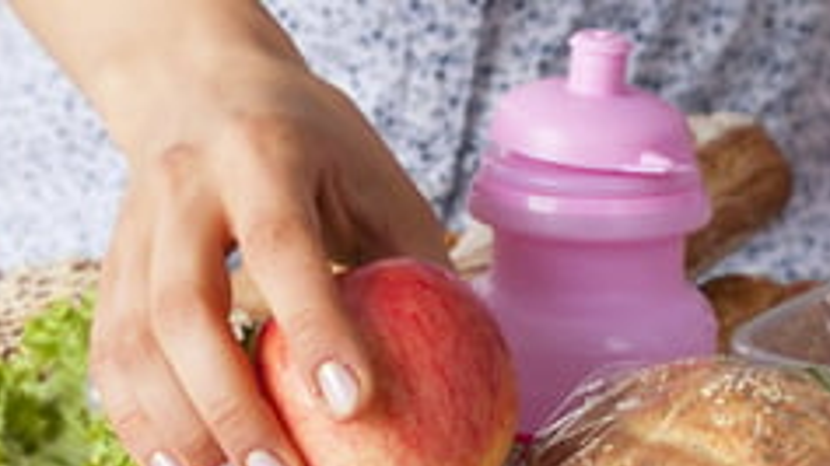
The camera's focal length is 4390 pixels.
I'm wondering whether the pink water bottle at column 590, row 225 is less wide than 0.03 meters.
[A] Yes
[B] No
[B] No
